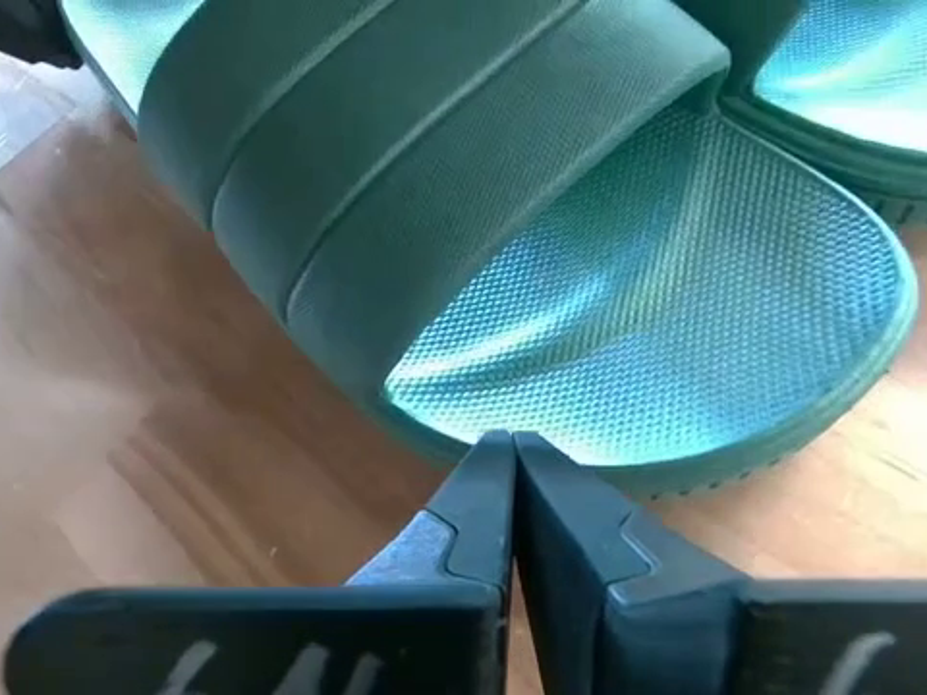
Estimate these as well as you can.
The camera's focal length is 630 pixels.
| jaw alignment to the ridged strap at pixel (412, 159) (millimetres) | left by 18 / up by 48 |
| the ridged strap at pixel (412, 159) ahead of fingertips along the gripper's axis (millimetres) | 15 |
